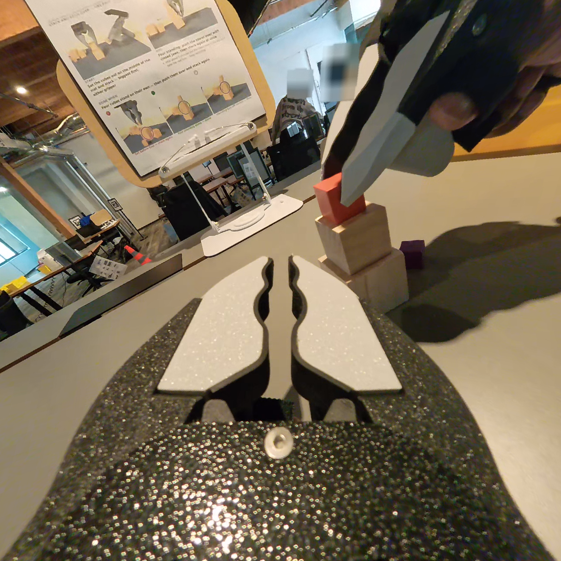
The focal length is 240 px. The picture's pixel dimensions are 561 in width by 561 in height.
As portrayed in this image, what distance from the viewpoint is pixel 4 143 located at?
421.7 centimetres

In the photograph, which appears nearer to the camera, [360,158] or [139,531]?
[139,531]

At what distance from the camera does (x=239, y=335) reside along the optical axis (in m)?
0.08

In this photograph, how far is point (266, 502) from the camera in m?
0.04

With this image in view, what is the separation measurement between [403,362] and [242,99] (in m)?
0.57

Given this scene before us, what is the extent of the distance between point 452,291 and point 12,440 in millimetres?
475

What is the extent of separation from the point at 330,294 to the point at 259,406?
0.13m

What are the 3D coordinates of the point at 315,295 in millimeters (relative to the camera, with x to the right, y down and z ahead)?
(15, 6, 99)

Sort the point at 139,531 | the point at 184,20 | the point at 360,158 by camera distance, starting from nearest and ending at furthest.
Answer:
the point at 139,531, the point at 360,158, the point at 184,20

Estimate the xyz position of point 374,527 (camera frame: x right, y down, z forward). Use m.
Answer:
(0.016, 0.041, 0.040)

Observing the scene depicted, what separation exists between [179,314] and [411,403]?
0.08 metres

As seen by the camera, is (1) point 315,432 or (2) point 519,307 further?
(2) point 519,307

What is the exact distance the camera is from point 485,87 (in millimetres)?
116

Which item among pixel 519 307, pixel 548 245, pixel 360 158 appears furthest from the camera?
pixel 548 245

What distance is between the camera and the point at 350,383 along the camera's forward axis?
0.216ft

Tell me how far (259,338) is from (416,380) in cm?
4.7

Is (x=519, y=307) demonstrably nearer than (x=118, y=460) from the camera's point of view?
No

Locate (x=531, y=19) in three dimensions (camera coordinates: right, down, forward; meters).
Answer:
(0.109, -0.114, 0.104)

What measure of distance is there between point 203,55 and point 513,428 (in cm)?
64.2

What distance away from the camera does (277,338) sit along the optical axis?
232mm

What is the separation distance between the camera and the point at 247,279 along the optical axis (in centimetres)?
10.7

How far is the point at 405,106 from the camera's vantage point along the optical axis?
0.383 ft

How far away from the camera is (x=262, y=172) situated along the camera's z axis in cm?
234.7
